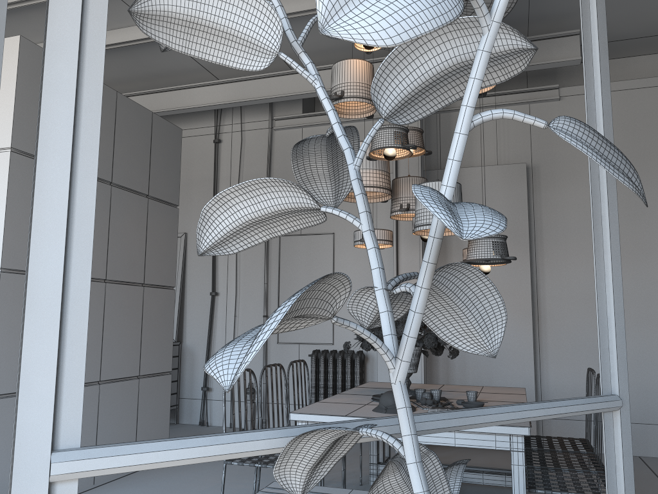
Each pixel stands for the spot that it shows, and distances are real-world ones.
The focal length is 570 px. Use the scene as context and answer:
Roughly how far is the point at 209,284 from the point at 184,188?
1369mm

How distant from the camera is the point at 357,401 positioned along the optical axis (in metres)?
3.58

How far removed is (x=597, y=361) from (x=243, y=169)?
4.71m

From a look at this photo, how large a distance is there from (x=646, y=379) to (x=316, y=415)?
13.7 feet

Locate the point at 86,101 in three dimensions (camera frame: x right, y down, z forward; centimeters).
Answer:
(-22, -13, 51)

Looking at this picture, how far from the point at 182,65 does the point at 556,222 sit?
4.67 metres

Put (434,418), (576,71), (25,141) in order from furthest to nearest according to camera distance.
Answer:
(576,71) > (25,141) > (434,418)

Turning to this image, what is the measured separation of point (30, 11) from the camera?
5678 mm

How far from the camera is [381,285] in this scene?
41 cm

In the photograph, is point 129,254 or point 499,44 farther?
point 129,254

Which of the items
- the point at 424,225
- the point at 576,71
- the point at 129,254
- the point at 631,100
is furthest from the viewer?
the point at 576,71

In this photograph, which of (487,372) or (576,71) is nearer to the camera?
(487,372)

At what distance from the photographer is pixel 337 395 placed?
3.86 metres

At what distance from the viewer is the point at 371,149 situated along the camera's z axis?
12.5ft

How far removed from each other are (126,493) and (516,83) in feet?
19.6

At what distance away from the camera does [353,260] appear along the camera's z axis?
6781mm

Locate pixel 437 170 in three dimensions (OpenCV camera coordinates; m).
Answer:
(1.23, -0.87, 6.43)

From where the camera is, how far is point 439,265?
6.29 m

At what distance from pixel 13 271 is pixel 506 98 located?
205 inches

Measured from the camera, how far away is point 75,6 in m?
0.50

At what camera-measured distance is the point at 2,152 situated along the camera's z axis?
387cm

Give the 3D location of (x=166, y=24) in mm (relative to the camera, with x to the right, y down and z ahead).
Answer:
(-148, -203, 519)

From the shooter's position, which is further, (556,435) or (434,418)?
(556,435)
